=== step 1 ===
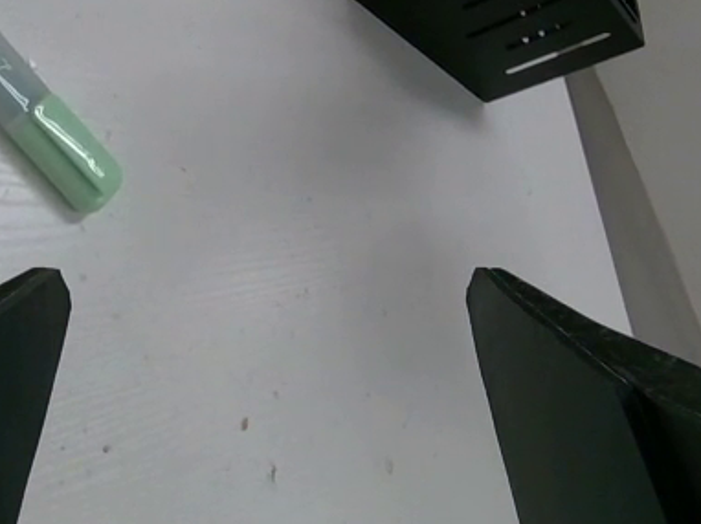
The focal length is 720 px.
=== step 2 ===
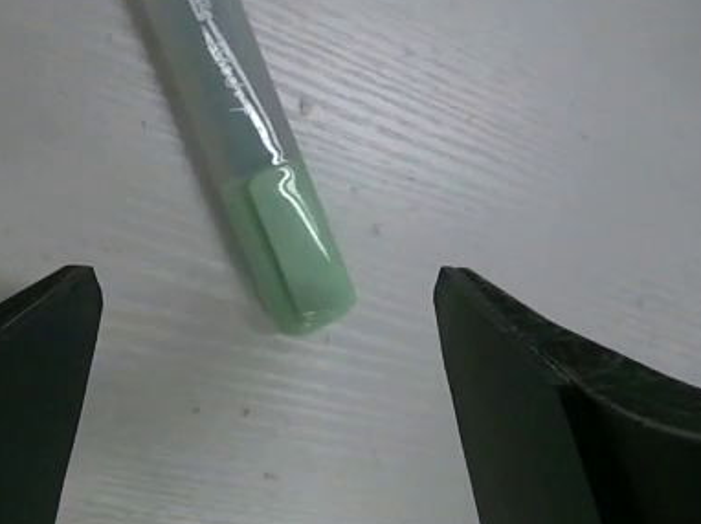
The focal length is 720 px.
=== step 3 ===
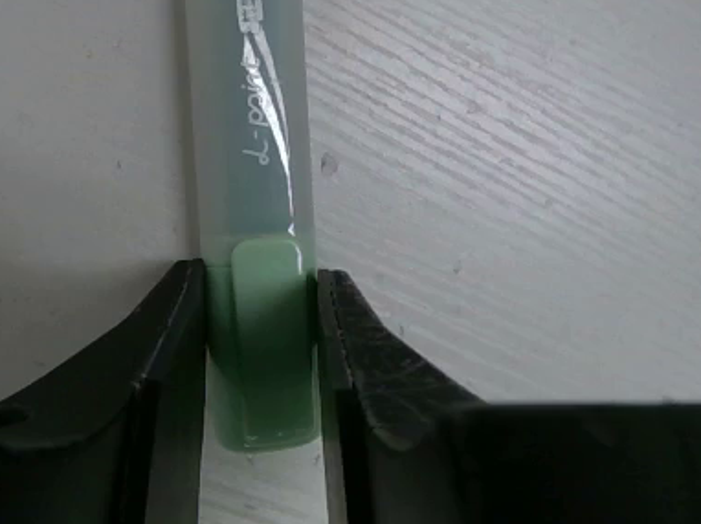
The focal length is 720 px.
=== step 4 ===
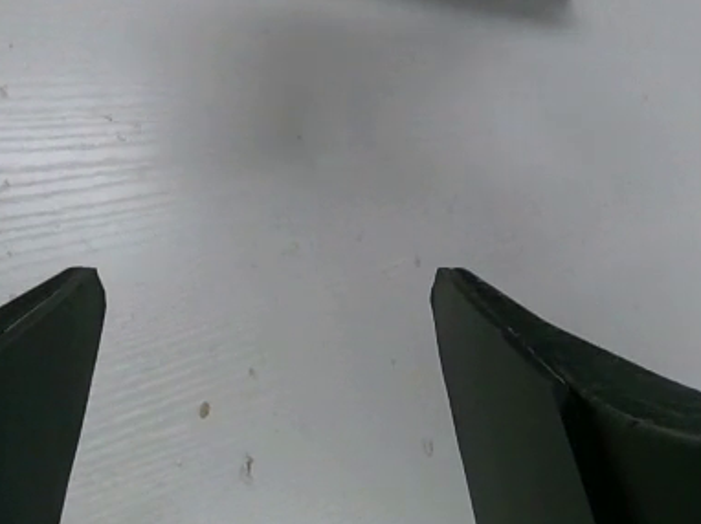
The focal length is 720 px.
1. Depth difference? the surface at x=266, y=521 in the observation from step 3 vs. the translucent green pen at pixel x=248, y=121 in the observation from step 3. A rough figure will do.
2cm
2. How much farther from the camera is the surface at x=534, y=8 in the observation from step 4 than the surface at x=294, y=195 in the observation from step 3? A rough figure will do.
31cm
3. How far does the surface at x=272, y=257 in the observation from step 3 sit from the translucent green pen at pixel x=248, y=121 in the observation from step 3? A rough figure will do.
3cm
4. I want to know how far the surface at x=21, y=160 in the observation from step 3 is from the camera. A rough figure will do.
14cm
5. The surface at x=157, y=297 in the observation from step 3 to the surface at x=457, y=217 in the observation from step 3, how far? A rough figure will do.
7cm
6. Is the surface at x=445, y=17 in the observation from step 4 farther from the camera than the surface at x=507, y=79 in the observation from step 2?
yes
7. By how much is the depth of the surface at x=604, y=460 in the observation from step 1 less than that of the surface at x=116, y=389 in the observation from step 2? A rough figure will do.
9cm
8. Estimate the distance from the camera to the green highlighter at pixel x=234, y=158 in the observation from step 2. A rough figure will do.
18cm
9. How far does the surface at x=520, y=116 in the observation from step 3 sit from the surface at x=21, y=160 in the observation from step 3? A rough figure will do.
11cm
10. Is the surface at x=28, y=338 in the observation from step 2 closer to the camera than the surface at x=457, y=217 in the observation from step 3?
yes
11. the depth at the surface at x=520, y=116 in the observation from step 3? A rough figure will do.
16cm
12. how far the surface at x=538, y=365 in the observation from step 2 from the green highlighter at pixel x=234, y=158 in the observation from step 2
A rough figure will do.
10cm
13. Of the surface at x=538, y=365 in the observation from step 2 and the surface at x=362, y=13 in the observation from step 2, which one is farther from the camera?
the surface at x=362, y=13 in the observation from step 2
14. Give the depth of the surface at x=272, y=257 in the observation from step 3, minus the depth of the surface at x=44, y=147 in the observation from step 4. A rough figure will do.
-11cm
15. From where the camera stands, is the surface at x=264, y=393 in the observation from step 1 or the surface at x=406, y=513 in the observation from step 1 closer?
the surface at x=264, y=393 in the observation from step 1
